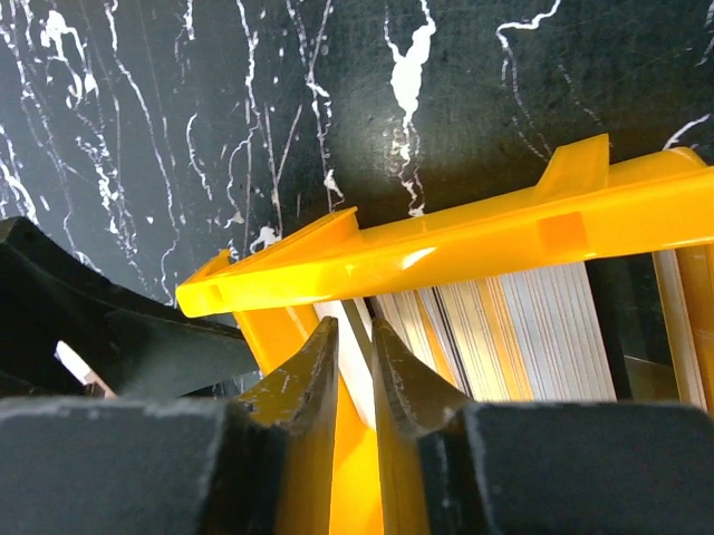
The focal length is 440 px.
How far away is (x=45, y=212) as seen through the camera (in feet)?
0.95

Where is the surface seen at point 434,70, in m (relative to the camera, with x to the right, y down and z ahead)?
(0.024, -0.067, 0.145)

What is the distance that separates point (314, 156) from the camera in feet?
0.59

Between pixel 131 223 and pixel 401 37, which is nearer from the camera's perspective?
pixel 401 37

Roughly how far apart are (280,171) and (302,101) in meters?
0.03

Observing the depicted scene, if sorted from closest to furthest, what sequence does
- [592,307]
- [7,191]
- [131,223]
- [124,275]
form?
[592,307], [131,223], [124,275], [7,191]

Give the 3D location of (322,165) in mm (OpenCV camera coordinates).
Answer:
(-16, -44, 179)

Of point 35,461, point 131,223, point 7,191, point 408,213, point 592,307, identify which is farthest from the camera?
point 7,191

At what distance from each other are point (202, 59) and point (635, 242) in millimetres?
182

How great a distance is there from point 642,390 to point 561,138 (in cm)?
8.6

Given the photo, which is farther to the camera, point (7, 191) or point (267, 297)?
point (7, 191)

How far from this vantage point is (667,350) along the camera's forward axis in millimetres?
134

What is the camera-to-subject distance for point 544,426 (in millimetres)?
33

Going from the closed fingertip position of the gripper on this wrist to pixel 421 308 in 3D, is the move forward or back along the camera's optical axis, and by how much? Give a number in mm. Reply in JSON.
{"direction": "forward", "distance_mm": 23}

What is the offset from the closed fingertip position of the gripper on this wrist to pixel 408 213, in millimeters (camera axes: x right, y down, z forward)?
(20, -42, 20)

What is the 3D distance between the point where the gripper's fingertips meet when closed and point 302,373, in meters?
0.06

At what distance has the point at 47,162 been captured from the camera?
0.27 metres

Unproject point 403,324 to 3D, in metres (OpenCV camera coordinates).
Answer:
(0.017, 0.022, 0.180)

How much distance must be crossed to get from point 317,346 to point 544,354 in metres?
0.09

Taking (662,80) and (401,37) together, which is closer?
(662,80)

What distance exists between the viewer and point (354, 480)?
0.611 feet

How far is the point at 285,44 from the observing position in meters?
0.17

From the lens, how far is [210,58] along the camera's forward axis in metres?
0.18

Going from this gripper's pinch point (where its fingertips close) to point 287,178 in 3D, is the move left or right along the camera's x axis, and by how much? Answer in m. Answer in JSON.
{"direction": "left", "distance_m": 0.030}

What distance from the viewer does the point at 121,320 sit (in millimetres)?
176

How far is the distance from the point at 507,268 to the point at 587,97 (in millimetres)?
82
